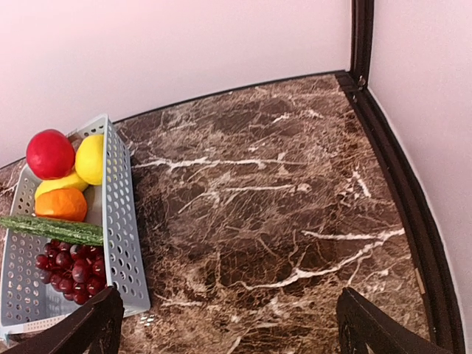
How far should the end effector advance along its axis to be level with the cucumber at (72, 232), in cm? 14.4 centimetres
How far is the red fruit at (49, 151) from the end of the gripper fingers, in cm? 33.7 centimetres
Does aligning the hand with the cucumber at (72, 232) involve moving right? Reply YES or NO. NO
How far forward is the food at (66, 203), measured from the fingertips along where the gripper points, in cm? 19.5 centimetres
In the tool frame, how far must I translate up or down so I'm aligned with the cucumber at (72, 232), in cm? down by 8.5 centimetres
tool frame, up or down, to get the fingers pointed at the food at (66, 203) down
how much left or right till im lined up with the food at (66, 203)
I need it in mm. left by 228 millimetres
